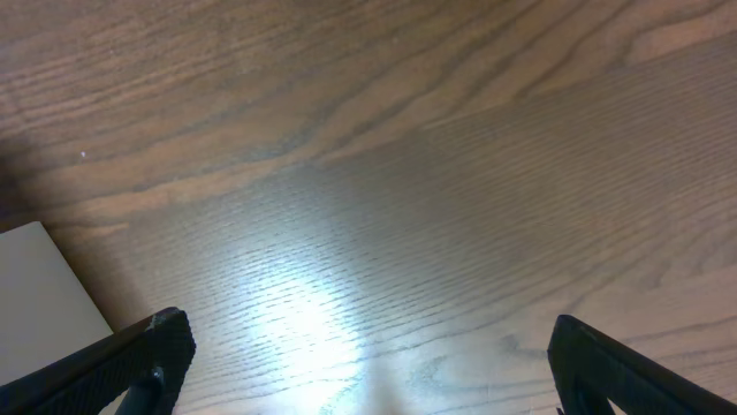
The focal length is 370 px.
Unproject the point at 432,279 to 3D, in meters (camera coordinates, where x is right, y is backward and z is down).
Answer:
(0.052, -0.287, 0.057)

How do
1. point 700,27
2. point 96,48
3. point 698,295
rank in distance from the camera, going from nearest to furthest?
1. point 96,48
2. point 700,27
3. point 698,295

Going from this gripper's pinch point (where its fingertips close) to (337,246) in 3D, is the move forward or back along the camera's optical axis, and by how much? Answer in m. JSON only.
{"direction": "forward", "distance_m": 0.180}

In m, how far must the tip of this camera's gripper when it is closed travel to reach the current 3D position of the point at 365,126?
0.181

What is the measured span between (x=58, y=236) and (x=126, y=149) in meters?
0.082

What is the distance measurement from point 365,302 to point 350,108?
14.5 cm

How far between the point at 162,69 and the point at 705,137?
38.1 cm

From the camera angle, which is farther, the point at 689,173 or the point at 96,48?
the point at 689,173

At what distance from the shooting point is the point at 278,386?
0.994ft

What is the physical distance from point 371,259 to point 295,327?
0.266 feet

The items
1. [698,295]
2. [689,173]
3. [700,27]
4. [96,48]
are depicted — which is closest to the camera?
[96,48]

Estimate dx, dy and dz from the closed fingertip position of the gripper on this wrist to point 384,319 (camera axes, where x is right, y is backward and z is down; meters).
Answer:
(0.015, -0.199, 0.055)

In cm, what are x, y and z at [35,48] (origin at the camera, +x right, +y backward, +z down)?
(-20.3, -22.8, -9.6)

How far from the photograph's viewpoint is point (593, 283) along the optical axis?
0.297 metres

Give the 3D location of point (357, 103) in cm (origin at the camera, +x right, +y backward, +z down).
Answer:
(-0.5, -24.9, -6.8)

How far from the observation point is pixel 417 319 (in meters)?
0.295

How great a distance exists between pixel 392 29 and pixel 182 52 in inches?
5.25

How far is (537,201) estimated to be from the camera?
27.6 centimetres

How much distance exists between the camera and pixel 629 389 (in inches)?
2.62

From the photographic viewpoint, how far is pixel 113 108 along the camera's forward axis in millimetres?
240

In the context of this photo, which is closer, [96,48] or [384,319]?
[96,48]

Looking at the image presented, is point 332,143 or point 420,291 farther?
point 420,291

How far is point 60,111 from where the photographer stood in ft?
0.781

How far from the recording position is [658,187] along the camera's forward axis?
279mm

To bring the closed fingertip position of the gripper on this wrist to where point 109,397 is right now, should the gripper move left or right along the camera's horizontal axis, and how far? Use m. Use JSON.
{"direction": "left", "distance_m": 0.047}

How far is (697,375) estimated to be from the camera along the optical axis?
32.9cm

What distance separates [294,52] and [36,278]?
218 mm
